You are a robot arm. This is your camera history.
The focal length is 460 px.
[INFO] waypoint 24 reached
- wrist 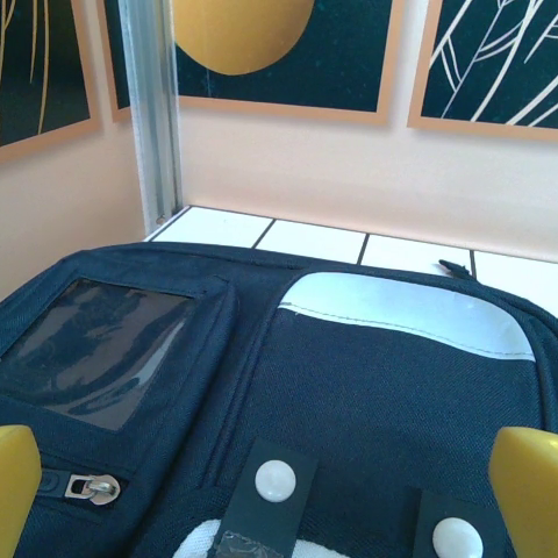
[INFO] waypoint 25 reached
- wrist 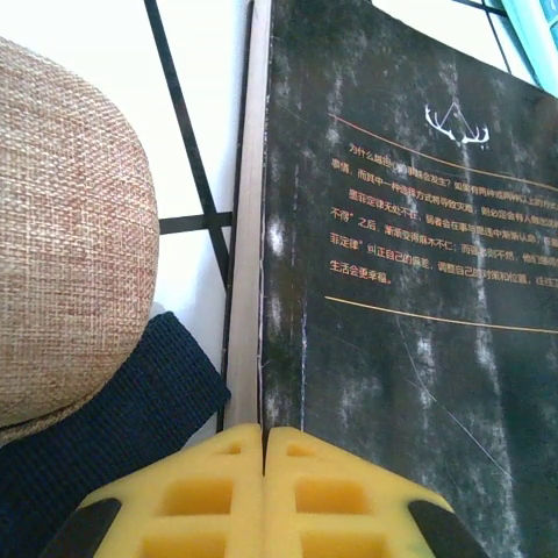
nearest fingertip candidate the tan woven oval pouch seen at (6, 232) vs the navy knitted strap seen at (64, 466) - the navy knitted strap
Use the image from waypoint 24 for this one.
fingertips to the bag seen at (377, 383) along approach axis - 8.3 centimetres
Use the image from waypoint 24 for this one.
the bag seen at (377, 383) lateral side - right
